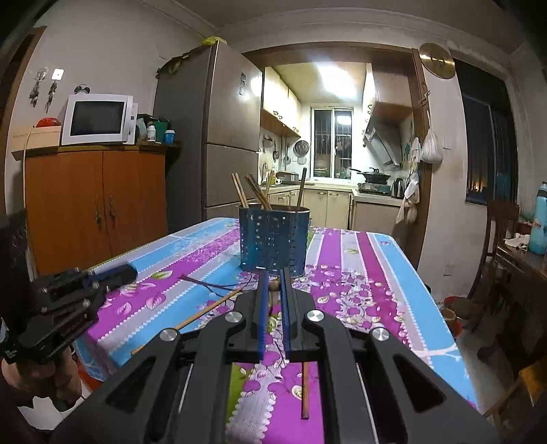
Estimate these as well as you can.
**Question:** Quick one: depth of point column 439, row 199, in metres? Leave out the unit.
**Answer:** 1.191

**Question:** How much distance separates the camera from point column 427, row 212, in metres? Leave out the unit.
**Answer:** 1.246

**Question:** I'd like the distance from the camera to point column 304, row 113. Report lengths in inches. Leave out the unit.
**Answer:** 135.8

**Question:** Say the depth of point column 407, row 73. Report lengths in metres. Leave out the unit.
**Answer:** 1.234

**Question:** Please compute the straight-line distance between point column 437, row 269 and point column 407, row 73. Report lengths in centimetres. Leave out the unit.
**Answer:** 174.8

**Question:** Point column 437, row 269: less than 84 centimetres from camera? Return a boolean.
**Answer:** False

